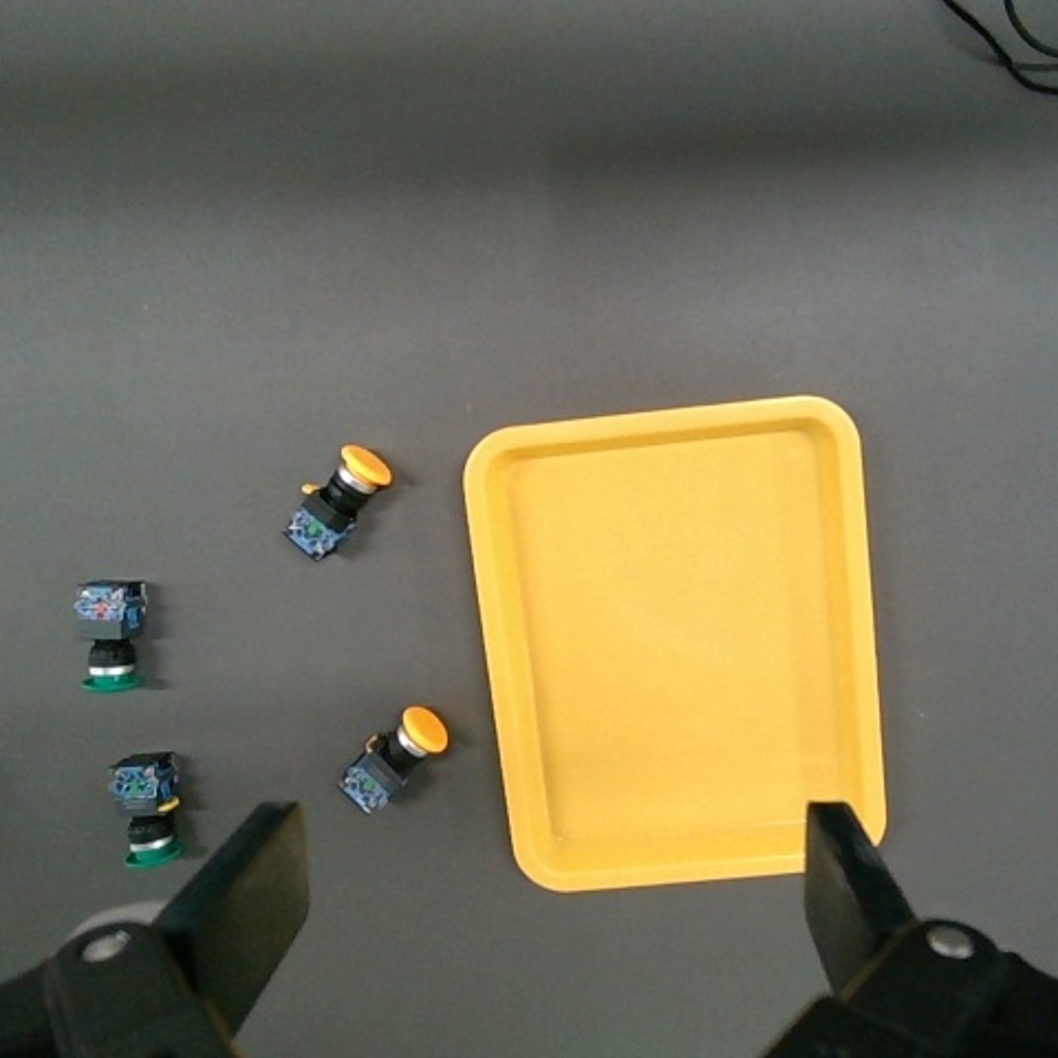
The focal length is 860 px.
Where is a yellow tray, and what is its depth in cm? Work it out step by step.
Position in the image: (677, 638)
Endpoints: (657, 410), (704, 879)
Size in pixels = √((704 - 657)² + (879 - 410)²) = 471 px
Real size ≈ 33.3 cm
Depth = focal length × real size / size in pixels = 860 × 33.3 / 471 = 60.8 cm
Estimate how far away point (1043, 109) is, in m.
0.558
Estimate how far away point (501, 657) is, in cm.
59.3
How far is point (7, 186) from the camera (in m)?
0.599
